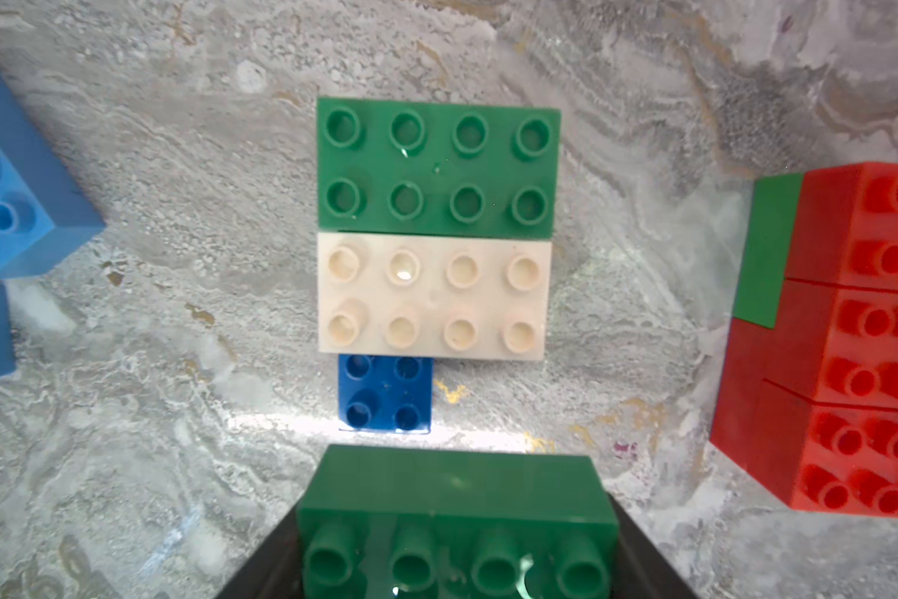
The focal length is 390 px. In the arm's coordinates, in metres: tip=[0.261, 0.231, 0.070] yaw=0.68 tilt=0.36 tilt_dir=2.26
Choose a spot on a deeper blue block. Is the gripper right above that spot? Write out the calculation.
Deeper blue block: pixel (386, 386)
Spot straight below the gripper: (452, 516)
Gap right in the image ≈ -0.023 m
Gap up in the image ≈ 0.018 m
Image right, in the arm's axes = (cos(yaw), sin(yaw)) = (cos(0.68), sin(0.68)) = (0.778, 0.629)
Image up, in the arm's axes = (-sin(yaw), cos(yaw)) = (-0.629, 0.778)
Move = gap right · image right + gap up · image up = -0.023 · (0.778, 0.629) + 0.018 · (-0.629, 0.778) = (-0.029, 0.000) m
New position = tip + move = (0.261, 0.231) + (-0.029, 0.000) = (0.232, 0.231) m
Distance to move = √((-0.029)² + 0.000²) = 0.029 m
Lined up (within 0.02 m)? 0.029 ≥ 0.02, so no
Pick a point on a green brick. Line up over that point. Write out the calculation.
Green brick: pixel (428, 169)
Spot straight below the gripper: (452, 516)
Gap right in the image ≈ -0.008 m
Gap up in the image ≈ 0.080 m
Image right, in the arm's axes = (cos(yaw), sin(yaw)) = (cos(0.68), sin(0.68)) = (0.778, 0.629)
Image up, in the arm's axes = (-sin(yaw), cos(yaw)) = (-0.629, 0.778)
Move = gap right · image right + gap up · image up = -0.008 · (0.778, 0.629) + 0.080 · (-0.629, 0.778) = (-0.057, 0.057) m
New position = tip + move = (0.261, 0.231) + (-0.057, 0.057) = (0.204, 0.288) m
Distance to move = √((-0.057)² + 0.057²) = 0.081 m
Lined up before moving (within 0.02 m)? 0.081 ≥ 0.02, so no
